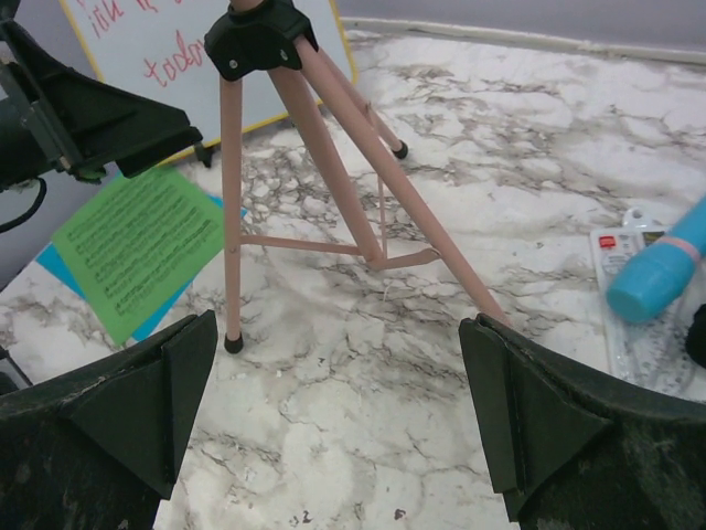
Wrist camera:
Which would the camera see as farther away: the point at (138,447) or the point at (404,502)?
The point at (404,502).

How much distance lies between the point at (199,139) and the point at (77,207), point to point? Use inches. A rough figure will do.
18 inches.

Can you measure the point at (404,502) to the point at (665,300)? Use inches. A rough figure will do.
10 inches.

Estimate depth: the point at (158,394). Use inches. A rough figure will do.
4 inches.

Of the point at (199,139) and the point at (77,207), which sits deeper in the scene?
The point at (77,207).

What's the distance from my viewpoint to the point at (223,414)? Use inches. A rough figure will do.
17 inches.

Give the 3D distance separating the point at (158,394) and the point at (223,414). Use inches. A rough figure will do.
14 inches.

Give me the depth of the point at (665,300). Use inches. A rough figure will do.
13 inches.

